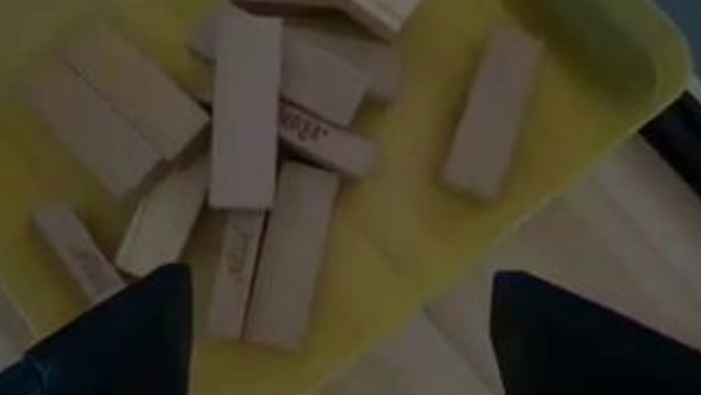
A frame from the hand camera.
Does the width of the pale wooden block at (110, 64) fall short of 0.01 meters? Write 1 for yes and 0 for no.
0

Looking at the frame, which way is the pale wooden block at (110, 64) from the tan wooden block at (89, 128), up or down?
up

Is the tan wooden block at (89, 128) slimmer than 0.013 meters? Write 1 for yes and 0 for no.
0

